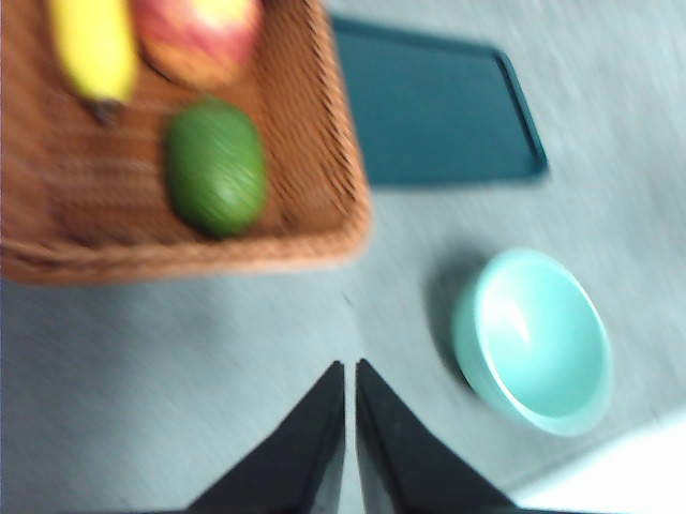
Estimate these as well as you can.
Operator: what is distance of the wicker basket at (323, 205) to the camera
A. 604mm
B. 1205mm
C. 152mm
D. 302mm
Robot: D. 302mm
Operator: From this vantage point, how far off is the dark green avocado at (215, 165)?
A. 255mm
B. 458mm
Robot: A. 255mm
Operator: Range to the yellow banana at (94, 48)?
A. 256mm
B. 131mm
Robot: A. 256mm
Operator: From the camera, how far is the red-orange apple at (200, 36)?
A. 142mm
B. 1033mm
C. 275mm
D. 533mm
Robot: C. 275mm
